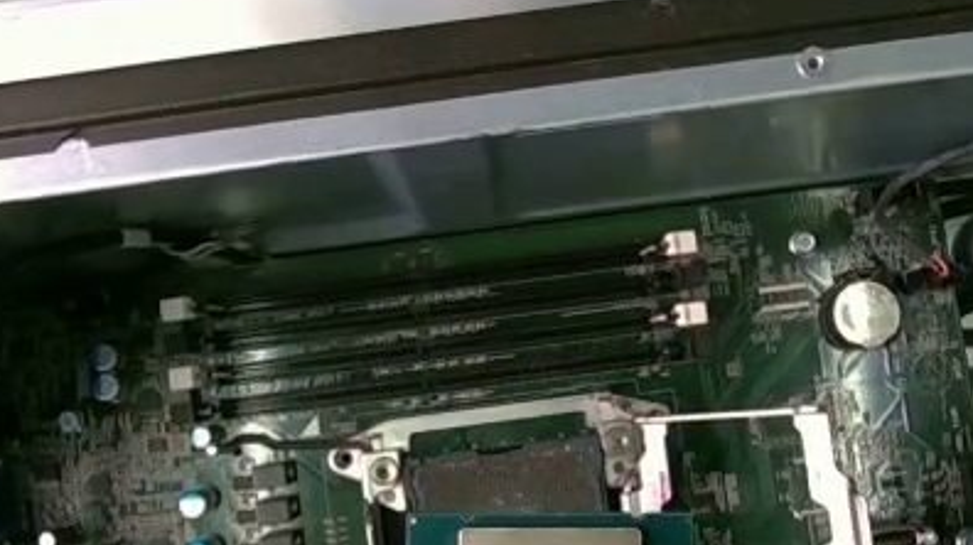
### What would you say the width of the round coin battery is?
2.4 cm

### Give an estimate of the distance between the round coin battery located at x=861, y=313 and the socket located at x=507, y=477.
11.6 cm

